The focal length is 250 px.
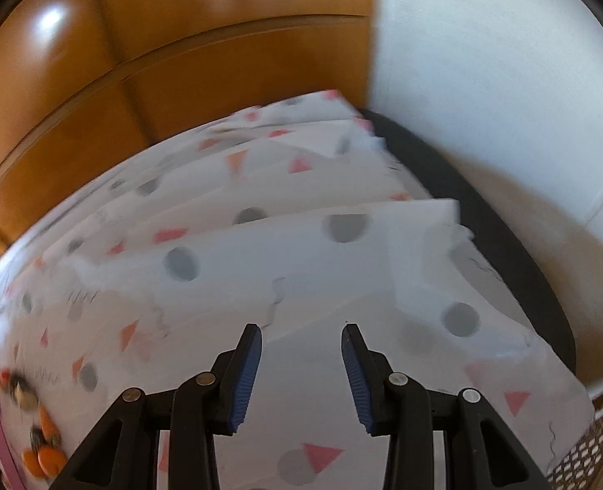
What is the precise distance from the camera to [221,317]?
19.2 cm

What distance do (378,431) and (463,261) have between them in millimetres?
213

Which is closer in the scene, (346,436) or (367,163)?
(346,436)

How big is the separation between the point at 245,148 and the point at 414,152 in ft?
0.751

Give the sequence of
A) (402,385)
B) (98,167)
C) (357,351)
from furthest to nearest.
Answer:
(98,167) → (357,351) → (402,385)

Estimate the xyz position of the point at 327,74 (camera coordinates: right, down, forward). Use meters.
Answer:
(0.042, -0.284, 0.351)

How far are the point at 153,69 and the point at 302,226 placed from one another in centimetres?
30.1

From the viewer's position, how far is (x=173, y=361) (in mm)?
172

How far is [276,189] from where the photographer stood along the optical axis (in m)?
0.265

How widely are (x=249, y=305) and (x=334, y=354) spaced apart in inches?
3.00

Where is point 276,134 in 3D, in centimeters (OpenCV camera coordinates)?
(-2.8, -12.9, 27.7)

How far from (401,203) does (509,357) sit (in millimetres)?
158

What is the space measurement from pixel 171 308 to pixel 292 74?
360mm

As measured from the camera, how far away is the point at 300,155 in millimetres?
274

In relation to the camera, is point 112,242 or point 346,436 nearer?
point 346,436

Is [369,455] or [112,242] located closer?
[369,455]

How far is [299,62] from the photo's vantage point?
1.043 feet

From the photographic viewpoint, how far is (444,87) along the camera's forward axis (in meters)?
0.271

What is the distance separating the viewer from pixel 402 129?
14.16 inches

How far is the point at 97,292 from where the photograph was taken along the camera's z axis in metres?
0.211

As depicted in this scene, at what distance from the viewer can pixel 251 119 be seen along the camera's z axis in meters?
0.299

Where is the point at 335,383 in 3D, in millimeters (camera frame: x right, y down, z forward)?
(24, 99, 162)

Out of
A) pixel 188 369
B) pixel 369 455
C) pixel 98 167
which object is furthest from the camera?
pixel 98 167
